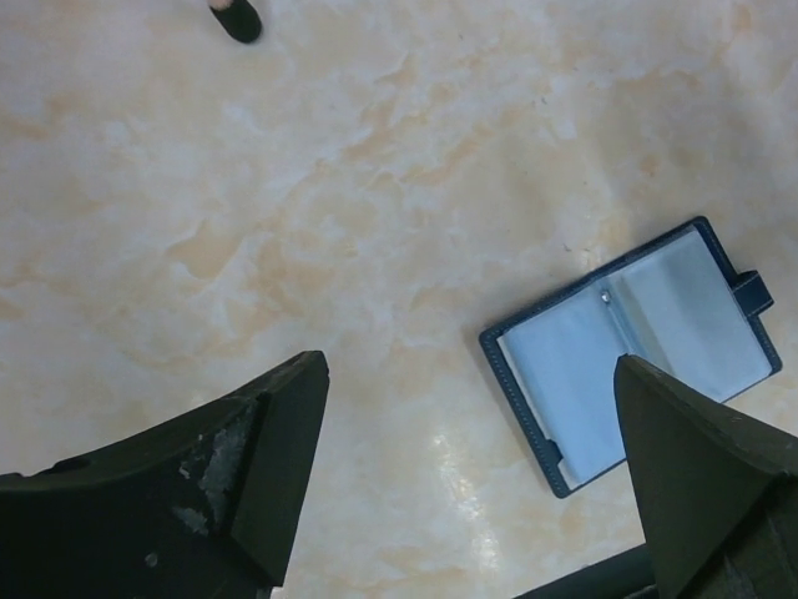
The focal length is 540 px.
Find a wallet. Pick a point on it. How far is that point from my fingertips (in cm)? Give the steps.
Where the fingertips would meet: at (466, 369), depth ≈ 14.9 cm
Wallet: at (665, 306), depth ≈ 30.5 cm
Ahead = object depth - fingertip depth = 30.5 - 14.9 = 15.6 cm
Right of the fingertips ≈ 11.3 cm
Down from the fingertips ≈ -1.5 cm
Distance = √(ahead² + right² + down²) = √(15.6² + 11.3² + (-1.5)²) = 19.3 cm
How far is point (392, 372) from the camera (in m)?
0.302
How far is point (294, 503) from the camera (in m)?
0.124
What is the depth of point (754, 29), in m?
0.333
